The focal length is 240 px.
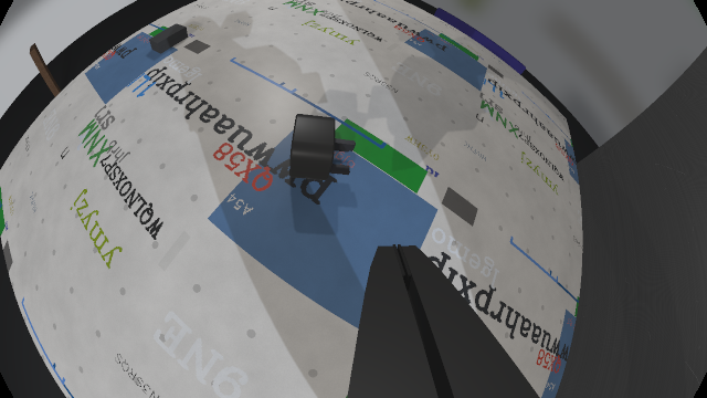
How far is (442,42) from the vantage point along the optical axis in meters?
0.378

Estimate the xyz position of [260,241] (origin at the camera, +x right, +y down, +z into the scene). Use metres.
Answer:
(-0.065, 0.030, 0.161)

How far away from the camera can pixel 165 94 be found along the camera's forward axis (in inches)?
7.52

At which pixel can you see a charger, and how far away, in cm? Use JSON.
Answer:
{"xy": [316, 148], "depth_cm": 15.8}

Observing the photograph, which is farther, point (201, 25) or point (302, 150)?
point (201, 25)

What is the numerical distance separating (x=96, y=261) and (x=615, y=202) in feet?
2.621

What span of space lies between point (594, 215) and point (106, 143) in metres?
0.833

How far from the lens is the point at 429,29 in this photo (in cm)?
39.5

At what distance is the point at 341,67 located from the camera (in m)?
0.262

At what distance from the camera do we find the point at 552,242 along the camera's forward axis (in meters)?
0.234

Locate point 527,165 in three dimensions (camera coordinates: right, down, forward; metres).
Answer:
(0.243, -0.047, 0.280)

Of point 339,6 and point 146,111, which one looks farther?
point 339,6

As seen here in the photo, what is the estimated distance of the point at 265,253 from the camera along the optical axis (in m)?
0.159

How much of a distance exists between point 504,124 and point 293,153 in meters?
0.314

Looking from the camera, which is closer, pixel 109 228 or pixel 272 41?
pixel 109 228

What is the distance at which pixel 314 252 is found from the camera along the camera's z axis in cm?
16.7

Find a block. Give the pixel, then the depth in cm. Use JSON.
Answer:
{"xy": [168, 38], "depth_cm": 20.9}

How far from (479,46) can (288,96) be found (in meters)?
0.483

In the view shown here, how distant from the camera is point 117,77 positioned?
0.605 ft
